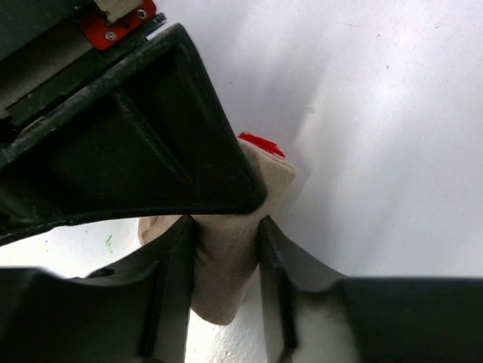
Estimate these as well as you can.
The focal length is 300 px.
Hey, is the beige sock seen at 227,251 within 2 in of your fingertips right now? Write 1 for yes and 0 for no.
1

